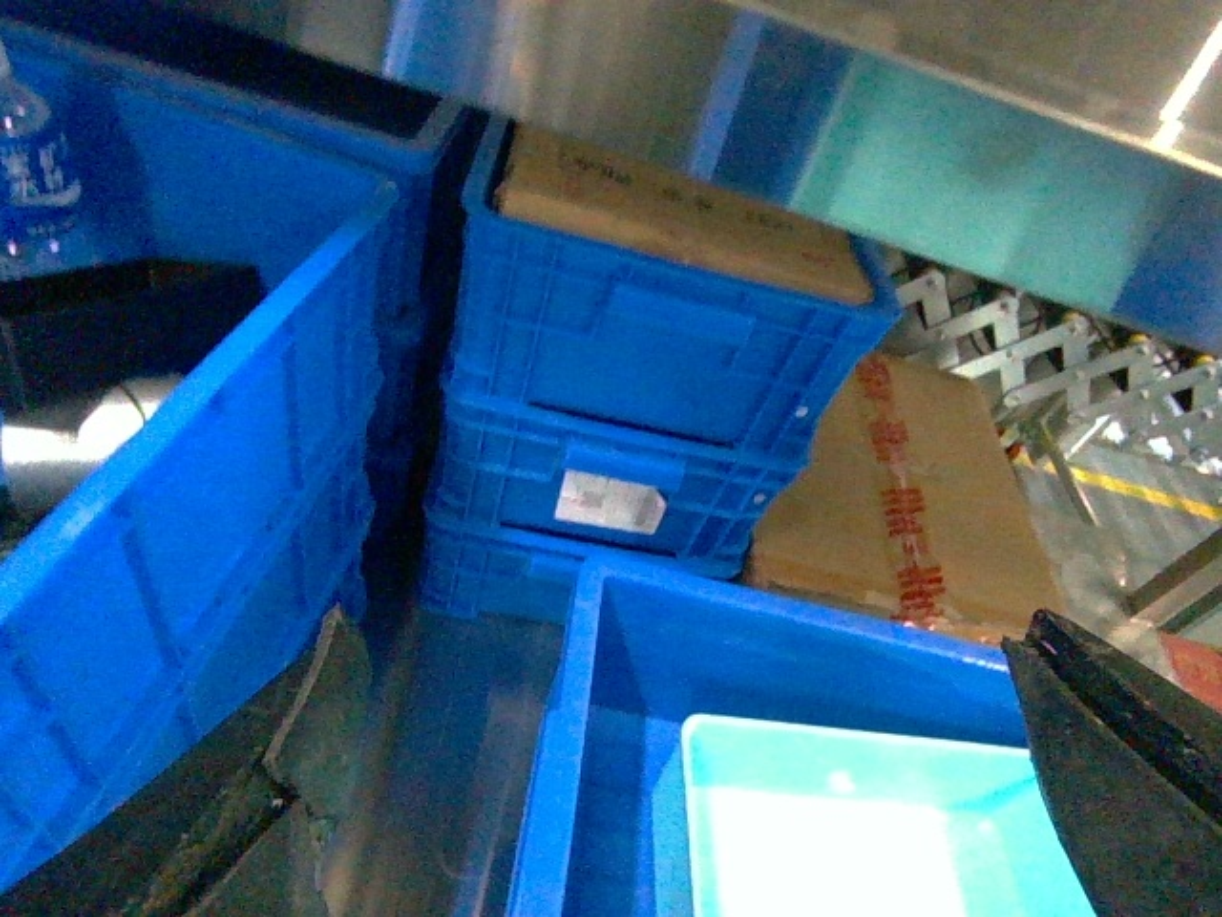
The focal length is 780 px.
**Question:** Estimate the actual length of the white label. In inches, please. Tell me briefly.
**Answer:** Around 3.7 inches long.

**Question:** What's the depth to the cardboard box at (569, 186) in inches? Answer in a sentence.
**Answer:** I'd say 21.7 inches.

**Question:** In this picture, how far from the camera is the white label in inches? Tell me briefly.
**Answer:** Around 26.9 inches.

